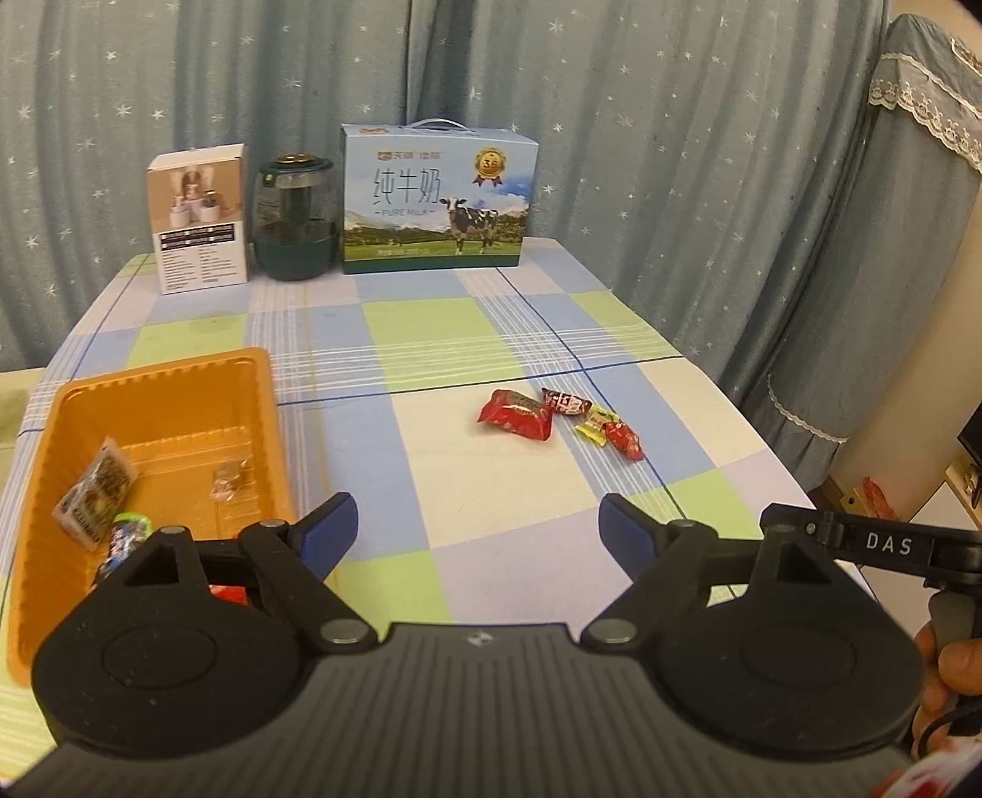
What distance is the orange tray from the camera at? (Unit: centimetres) Just the number.
34.7
For a two-finger grasp, how wide is the dark red candy at (513, 411)? (Unit: centimetres) Just the number.
3.5
What is the distance between the camera and the dark red candy at (513, 411)? (Unit: centimetres) Just the number.
41.2
